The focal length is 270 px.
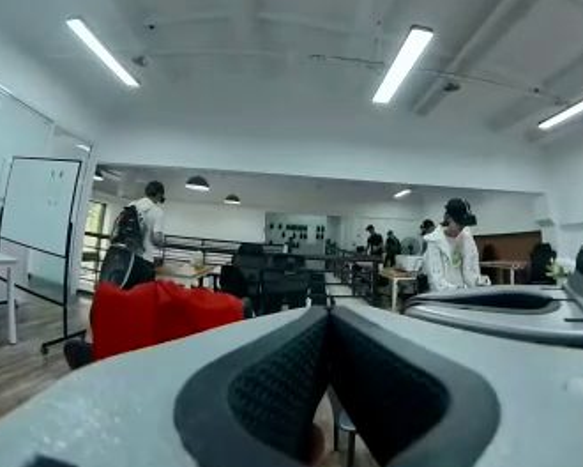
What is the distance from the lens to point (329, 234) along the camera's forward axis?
6.42 metres

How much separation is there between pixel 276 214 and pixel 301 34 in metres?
4.22

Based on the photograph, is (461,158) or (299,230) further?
(299,230)

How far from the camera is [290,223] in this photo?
21.294ft

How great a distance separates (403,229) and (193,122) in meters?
4.93

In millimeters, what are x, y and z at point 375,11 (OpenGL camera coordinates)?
(921, 2532, -2290)

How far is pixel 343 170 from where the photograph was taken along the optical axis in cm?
418.5

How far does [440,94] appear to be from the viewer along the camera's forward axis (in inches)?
134.51

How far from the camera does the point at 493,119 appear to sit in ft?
12.81

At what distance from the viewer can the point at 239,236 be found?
23.080ft

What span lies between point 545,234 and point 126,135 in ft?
28.04

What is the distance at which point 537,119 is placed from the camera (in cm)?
349.3

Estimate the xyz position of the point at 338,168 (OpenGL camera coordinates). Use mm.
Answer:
(756, 1043, -4190)

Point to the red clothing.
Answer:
[166,312]

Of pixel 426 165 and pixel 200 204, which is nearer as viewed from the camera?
pixel 426 165

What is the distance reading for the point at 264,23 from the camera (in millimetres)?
2834

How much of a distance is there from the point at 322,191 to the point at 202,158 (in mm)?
2991

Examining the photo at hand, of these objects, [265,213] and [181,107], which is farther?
[265,213]
